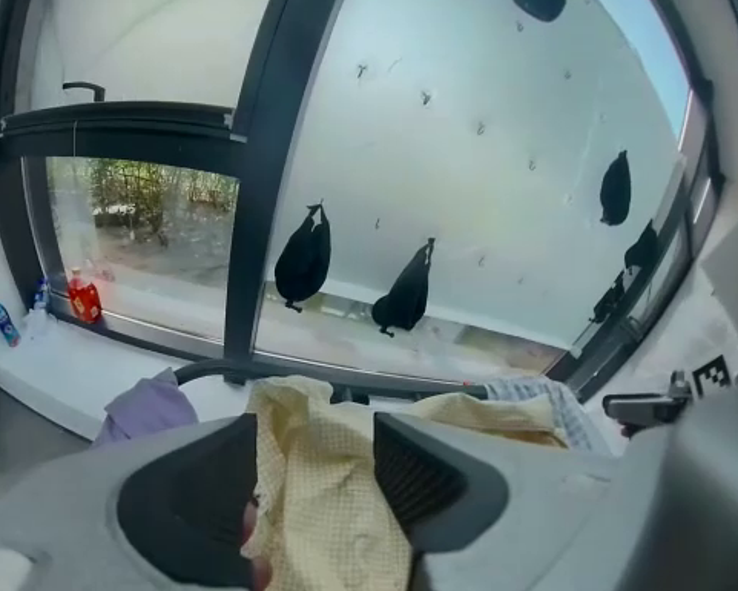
how far the spot at x=339, y=384 from the spot at x=220, y=298
I need it in mm. Answer in a sentence. -> The Euclidean distance from the spot at x=339, y=384 to the spot at x=220, y=298 measures 509 mm.
For this image, determine the depth of the spot at x=283, y=178. I need it in mm. Answer in a sentence. -> Looking through the camera, the spot at x=283, y=178 is about 390 mm away.
camera to the spot at x=496, y=269 longer than camera to the spot at x=439, y=327? Return a boolean. -> false
What's the camera depth reading for the spot at x=108, y=250 in mm? Answer in a sentence. -> The z-distance from the camera to the spot at x=108, y=250 is 427 mm.
Length of the straight line joining the spot at x=283, y=178 and the spot at x=439, y=327 in mm? Answer in a sentence. -> Measured in 3D, the distance from the spot at x=283, y=178 to the spot at x=439, y=327 is 870 mm.
How far from the camera would you say the spot at x=339, y=384 is in mm? Answer in a sentence. -> The spot at x=339, y=384 has a depth from the camera of 301 mm.
For the spot at x=398, y=165 and the spot at x=220, y=298, whose distance to the camera is larger? Answer in a sentence. -> Of the two, the spot at x=398, y=165 and the spot at x=220, y=298, the farther is the spot at x=220, y=298.
